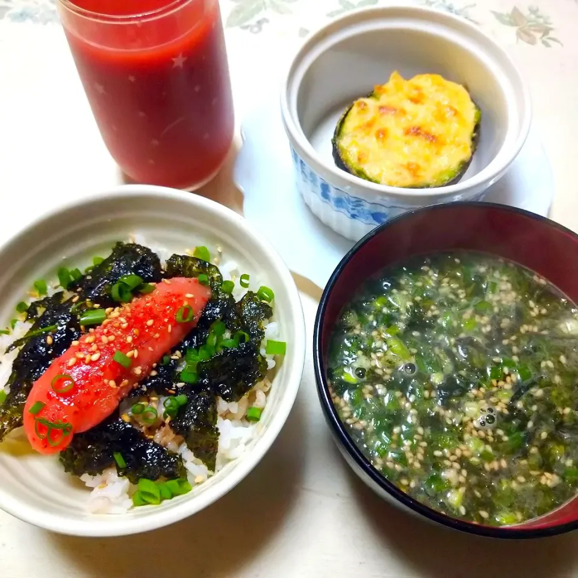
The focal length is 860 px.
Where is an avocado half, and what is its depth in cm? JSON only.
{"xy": [409, 133], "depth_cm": 35.7}
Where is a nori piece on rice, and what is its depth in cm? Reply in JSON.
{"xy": [127, 445], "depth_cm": 31.2}
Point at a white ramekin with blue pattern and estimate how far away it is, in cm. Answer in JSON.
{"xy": [373, 64], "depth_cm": 39.1}
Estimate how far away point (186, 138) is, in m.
0.359
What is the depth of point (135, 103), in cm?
33.9
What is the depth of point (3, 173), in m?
0.400
